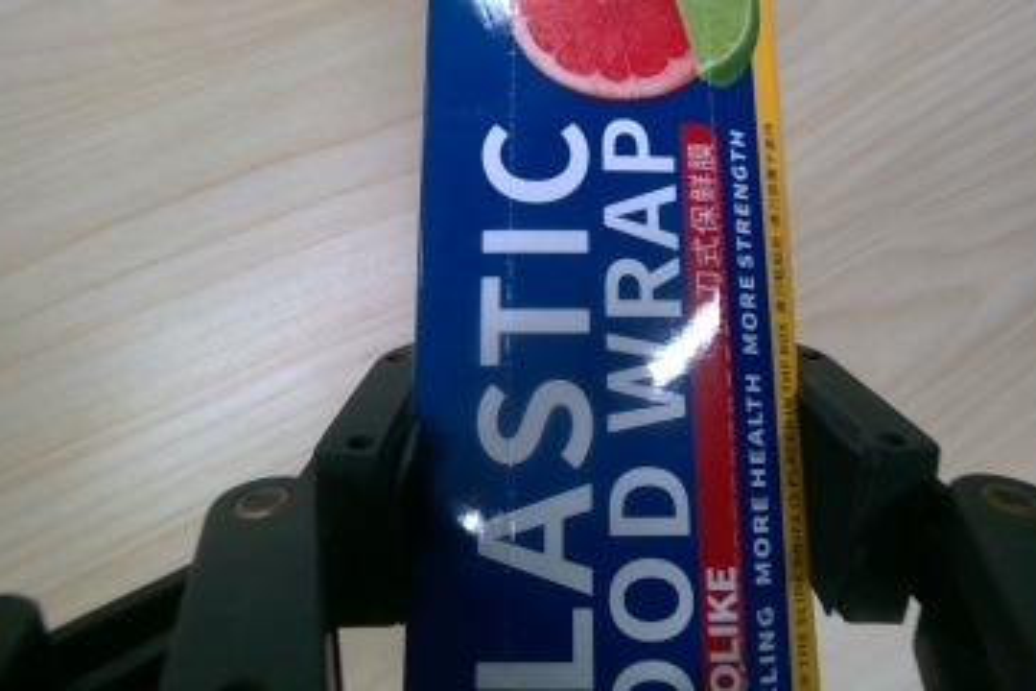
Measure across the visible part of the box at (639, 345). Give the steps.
Actual size ~ 4.8 cm
Edge pixels: (418, 345), (792, 345)
Apparent size = 792 - 418 = 374 px
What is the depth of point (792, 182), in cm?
20.2
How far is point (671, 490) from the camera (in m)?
0.07
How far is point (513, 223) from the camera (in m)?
0.08
